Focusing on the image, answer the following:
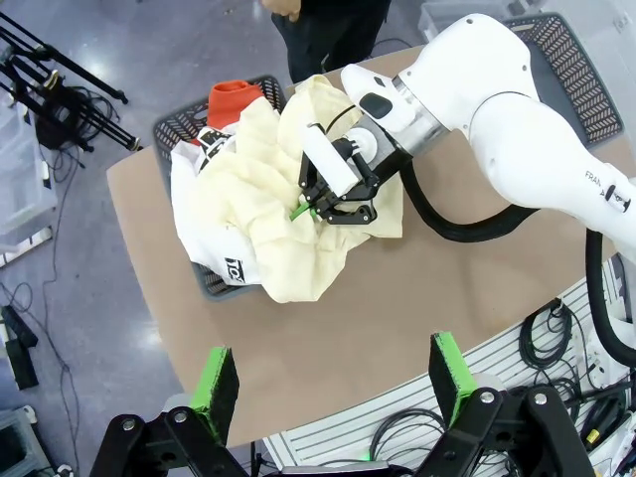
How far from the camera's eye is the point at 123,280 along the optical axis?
1.47m

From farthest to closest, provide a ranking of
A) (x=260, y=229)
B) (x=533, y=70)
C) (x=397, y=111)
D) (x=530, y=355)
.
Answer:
(x=530, y=355)
(x=533, y=70)
(x=260, y=229)
(x=397, y=111)

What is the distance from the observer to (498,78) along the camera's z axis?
11.60 inches

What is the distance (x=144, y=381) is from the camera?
4.730ft

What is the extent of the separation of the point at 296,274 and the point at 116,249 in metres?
1.36

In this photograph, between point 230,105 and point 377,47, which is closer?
point 230,105

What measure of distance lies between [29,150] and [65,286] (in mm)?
750

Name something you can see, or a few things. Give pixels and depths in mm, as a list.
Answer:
- orange-red garment (234, 98): 507 mm

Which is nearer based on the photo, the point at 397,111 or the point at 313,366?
the point at 397,111

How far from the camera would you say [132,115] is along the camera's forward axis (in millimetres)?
1528

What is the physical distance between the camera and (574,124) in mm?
652

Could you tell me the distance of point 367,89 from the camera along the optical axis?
33.3cm

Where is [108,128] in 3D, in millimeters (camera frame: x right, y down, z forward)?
(-848, -454, 1257)

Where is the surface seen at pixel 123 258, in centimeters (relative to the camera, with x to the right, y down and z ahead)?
(-87.5, 8.8, 147.9)

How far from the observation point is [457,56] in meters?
0.30

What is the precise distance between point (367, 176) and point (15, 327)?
202.1 cm

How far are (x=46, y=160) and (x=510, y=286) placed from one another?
2.08m

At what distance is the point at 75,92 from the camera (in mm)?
1536
